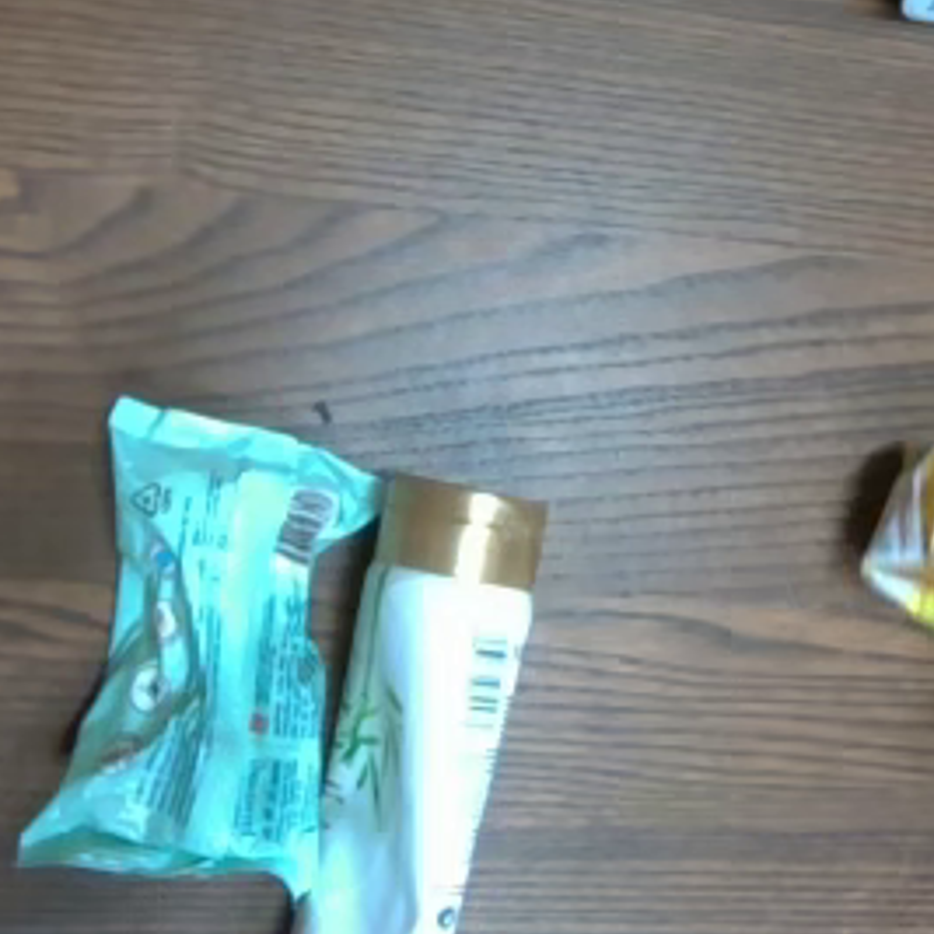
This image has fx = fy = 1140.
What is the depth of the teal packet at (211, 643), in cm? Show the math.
Actual size ≈ 12.3 cm
Edges: (163, 874), (256, 432)
Size in pixels = sqrt((256 - 163)^2 + (874 - 432)^2) = 452 px
Distance from the camera = focal length * actual size / size in pixels = 1140 * 12.3 / 452 = 31.0 cm
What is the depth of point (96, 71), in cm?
35.1
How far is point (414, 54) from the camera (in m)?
0.372
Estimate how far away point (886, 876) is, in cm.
37.5
